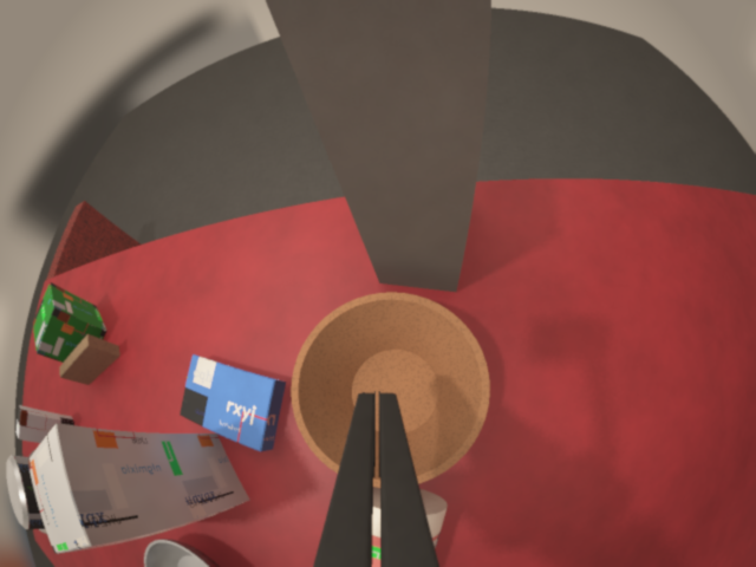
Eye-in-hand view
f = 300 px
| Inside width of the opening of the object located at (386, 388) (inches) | 3.7 |
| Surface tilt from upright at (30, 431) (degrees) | 0 |
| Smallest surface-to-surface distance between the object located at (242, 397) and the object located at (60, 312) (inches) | 7.1 |
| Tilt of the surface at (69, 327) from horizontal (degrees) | 90 |
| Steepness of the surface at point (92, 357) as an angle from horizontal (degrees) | 90 |
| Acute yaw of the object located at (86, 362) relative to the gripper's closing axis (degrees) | 31 |
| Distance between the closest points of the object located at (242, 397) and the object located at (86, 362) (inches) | 5.2 |
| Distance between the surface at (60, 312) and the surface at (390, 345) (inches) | 13.3 |
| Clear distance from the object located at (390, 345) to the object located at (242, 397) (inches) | 1.3 |
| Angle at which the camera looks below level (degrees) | 65 |
